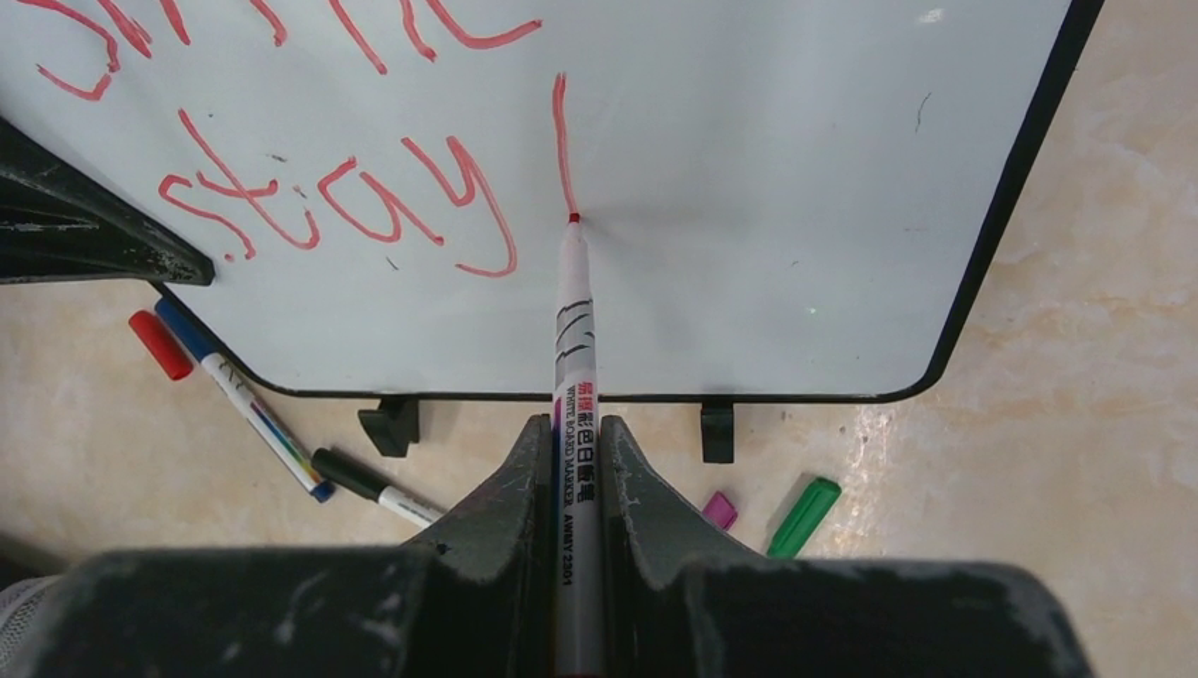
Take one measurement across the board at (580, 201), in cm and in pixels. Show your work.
Physical span: about 26.9 cm
Opposite edges: (123, 201), (1015, 201)
Span in the image = 1015 - 123 = 892 px
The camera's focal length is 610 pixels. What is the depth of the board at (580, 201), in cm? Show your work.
Depth = focal length * physical span / span in the image = 610 * 26.9 / 892 = 18.4 cm
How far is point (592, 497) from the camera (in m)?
0.10
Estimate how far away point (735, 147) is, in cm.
15.4
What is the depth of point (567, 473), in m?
0.11
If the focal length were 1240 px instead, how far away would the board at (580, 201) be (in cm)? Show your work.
Depth = focal length * physical span / span in the image = 1240 * 26.9 / 892 = 37.4 cm
